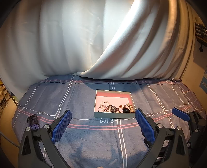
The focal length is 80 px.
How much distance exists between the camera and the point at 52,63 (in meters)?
0.471

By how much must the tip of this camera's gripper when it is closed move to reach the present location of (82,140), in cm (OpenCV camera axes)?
(-8.0, 17.6, 12.1)

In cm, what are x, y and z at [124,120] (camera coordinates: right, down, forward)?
(10.0, 16.4, 35.4)

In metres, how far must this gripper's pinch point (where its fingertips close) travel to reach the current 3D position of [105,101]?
0.314

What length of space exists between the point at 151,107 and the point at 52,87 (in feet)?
2.223

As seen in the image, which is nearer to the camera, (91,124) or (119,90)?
(91,124)

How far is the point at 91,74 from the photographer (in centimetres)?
50.0

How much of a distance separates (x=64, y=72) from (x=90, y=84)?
0.250m

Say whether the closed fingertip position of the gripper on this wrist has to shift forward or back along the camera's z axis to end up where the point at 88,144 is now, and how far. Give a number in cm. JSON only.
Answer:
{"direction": "forward", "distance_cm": 11.1}

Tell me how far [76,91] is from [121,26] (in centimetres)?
43.9

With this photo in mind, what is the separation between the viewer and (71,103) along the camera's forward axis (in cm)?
40.7

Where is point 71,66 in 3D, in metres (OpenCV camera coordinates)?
(-0.234, -0.151, 0.530)

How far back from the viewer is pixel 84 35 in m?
0.374

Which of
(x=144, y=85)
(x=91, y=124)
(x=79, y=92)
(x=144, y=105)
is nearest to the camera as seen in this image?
(x=91, y=124)

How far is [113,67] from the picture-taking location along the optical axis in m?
0.442

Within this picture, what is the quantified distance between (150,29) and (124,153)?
55.1 cm

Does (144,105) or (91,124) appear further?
(144,105)

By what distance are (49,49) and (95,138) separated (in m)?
0.536

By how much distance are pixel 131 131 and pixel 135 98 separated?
0.228 m

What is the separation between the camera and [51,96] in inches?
17.13

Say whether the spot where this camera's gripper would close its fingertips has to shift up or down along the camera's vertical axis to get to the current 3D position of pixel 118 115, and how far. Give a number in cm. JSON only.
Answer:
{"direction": "down", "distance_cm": 9.3}

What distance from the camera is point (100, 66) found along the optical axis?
0.405 m

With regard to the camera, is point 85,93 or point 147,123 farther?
point 85,93

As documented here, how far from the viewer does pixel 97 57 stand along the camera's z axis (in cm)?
50.3

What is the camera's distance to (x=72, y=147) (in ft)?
0.715

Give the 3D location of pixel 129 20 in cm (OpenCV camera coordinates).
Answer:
(10.0, -25.8, 21.8)

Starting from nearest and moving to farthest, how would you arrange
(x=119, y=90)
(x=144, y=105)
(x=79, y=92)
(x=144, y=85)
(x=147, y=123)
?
(x=147, y=123) → (x=144, y=105) → (x=79, y=92) → (x=119, y=90) → (x=144, y=85)
